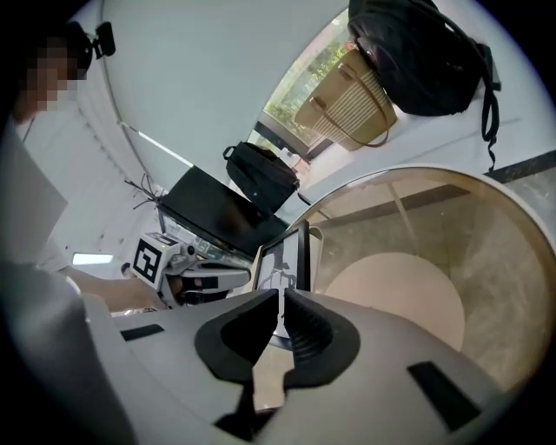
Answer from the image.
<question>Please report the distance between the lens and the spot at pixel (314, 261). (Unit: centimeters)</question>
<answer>~23.2 centimeters.</answer>
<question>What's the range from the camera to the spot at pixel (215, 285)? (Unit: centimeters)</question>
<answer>~18.0 centimeters.</answer>
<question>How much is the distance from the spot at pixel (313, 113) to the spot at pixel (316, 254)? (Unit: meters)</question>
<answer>~0.486 meters.</answer>
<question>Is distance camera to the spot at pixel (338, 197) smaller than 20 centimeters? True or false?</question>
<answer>False.</answer>
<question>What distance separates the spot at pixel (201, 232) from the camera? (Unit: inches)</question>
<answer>~31.2 inches.</answer>
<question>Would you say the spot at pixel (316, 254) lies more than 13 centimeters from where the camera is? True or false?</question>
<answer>True.</answer>
